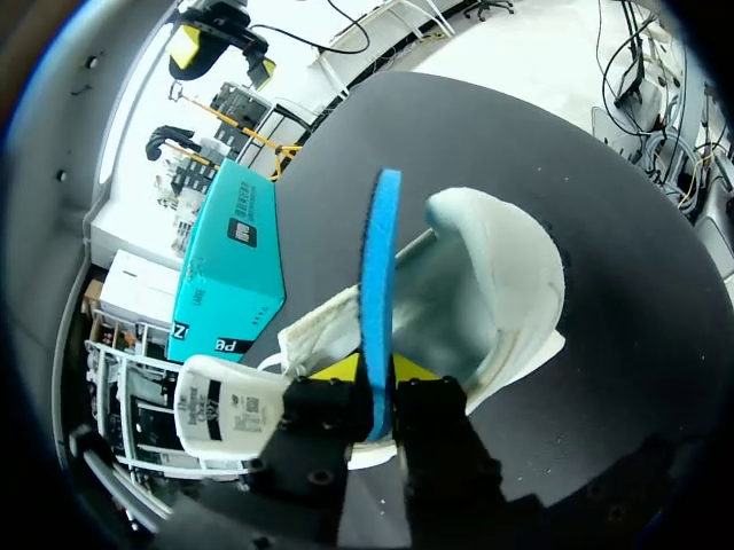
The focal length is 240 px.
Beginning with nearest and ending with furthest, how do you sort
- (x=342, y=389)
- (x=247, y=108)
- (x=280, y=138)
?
1. (x=342, y=389)
2. (x=247, y=108)
3. (x=280, y=138)

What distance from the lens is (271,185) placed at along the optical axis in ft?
1.841

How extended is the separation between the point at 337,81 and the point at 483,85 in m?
1.786

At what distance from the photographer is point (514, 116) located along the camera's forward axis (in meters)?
0.181

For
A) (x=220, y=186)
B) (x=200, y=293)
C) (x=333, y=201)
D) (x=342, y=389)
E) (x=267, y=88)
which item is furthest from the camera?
(x=267, y=88)

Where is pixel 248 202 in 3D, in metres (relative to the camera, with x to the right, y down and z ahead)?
(-0.254, -0.138, 0.435)

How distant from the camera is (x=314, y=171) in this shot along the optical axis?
42.8cm

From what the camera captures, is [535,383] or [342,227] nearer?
[535,383]

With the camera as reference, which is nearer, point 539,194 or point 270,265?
point 539,194

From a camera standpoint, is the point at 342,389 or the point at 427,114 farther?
the point at 427,114

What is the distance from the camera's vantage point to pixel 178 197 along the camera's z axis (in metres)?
2.233

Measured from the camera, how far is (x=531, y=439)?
10.5cm

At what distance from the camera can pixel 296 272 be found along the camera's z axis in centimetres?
35.3

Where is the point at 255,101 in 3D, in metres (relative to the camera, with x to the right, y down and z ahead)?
(-1.180, -1.690, 1.777)

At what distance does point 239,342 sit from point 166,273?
11.037ft

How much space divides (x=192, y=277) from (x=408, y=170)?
0.298 metres

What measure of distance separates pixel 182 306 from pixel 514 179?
427mm

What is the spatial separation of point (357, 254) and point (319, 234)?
0.319 feet

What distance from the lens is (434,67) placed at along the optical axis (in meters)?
1.560

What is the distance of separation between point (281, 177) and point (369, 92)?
308 millimetres

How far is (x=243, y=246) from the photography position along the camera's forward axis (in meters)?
0.348

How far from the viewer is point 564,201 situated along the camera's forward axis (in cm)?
13.7

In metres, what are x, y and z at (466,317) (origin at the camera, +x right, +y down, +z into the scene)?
(0.060, 0.031, 0.145)
